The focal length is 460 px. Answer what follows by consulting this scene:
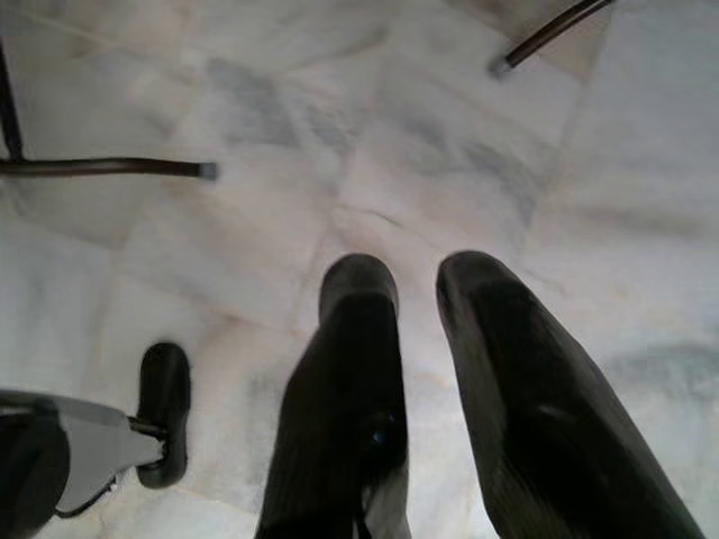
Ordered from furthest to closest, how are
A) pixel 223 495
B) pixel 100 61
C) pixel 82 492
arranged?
pixel 100 61, pixel 223 495, pixel 82 492

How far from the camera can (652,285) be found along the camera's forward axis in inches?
26.02

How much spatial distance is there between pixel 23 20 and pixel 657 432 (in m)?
1.280

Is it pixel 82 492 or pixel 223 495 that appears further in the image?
pixel 223 495

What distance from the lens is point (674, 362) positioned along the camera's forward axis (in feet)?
2.142

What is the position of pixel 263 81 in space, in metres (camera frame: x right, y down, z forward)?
(-0.154, -0.284, 0.699)

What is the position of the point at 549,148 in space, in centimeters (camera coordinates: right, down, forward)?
(27.8, -17.4, 67.8)

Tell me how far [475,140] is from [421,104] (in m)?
0.097

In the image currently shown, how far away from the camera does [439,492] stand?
0.628m

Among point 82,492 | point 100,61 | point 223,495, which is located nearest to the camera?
point 82,492

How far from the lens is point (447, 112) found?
68.0 centimetres

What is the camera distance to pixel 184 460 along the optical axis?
0.627 m

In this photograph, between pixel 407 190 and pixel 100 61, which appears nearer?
pixel 407 190

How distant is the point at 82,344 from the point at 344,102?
0.515 m

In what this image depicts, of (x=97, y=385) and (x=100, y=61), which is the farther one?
(x=100, y=61)

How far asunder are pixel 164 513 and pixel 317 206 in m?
0.479

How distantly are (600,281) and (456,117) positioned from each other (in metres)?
0.319

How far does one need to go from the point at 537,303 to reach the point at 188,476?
682 millimetres

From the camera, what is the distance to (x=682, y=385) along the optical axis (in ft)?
2.137

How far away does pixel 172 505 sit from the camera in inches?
24.66

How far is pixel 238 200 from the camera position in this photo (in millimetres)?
664

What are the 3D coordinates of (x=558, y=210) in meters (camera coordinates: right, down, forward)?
(0.287, -0.081, 0.669)

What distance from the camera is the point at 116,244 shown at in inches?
25.93
